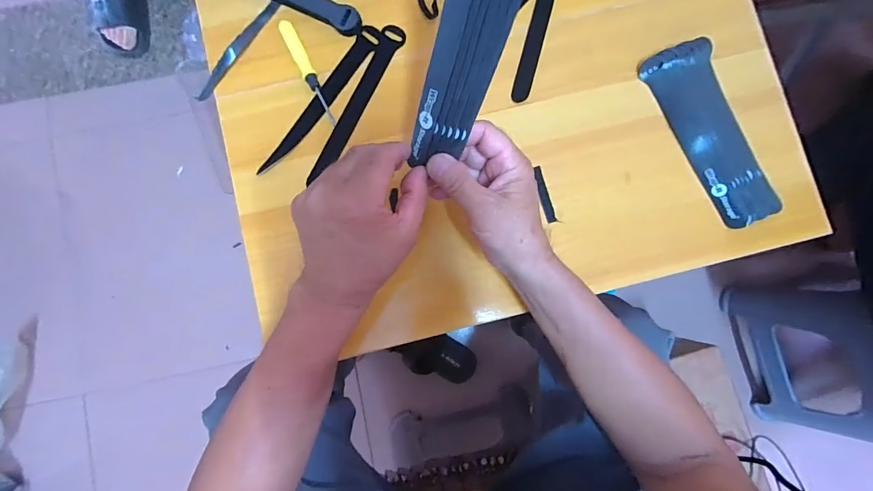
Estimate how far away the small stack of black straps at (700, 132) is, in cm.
40.7
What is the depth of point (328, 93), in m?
0.401
